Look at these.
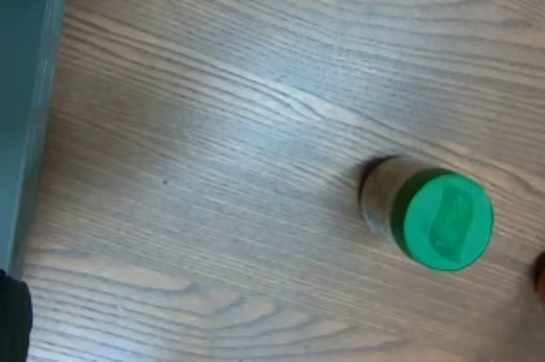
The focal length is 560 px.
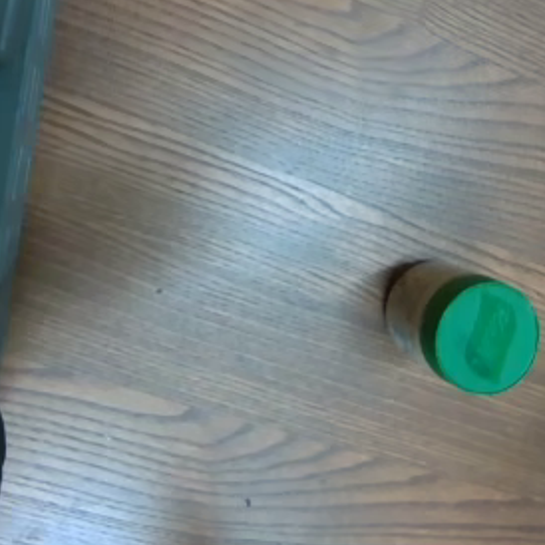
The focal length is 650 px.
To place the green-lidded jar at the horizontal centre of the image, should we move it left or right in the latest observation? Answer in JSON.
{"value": "left"}
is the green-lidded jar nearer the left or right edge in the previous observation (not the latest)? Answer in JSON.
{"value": "right"}
